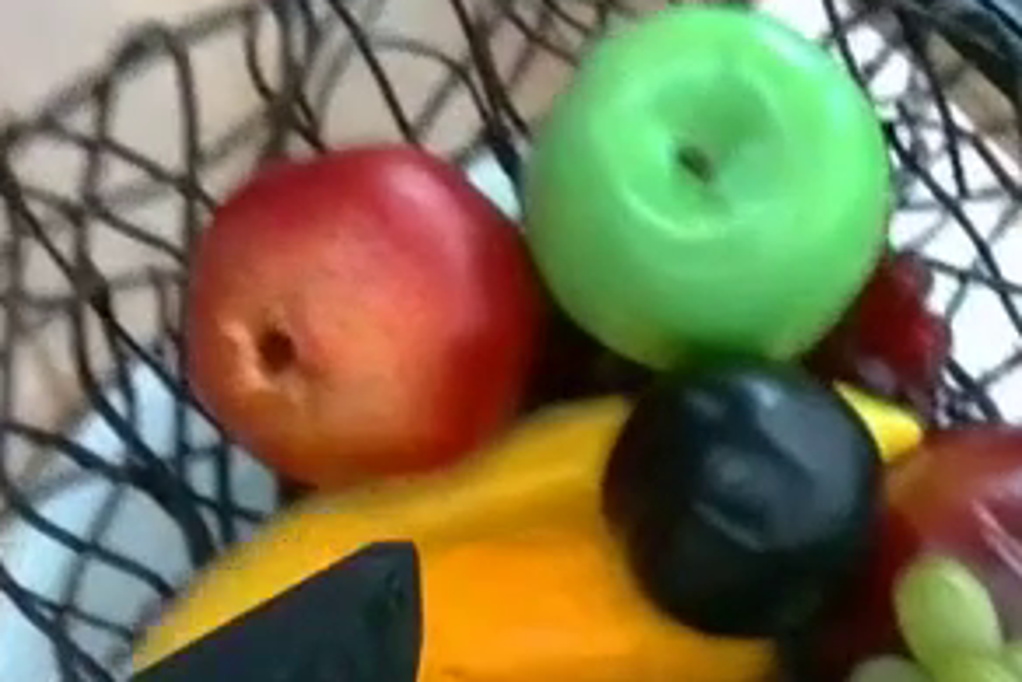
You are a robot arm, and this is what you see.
Scrolling through this picture from its lower end, which of the banana or the red apple at (362, 313) do you come across first?
the banana
Does a tool sliding straight from the dark round fruit at (747, 498) to the banana move toward the image's left edge?
yes
Sharing only one half of the picture, left or right, which half would mostly show the green apple at (705, 173)?
right
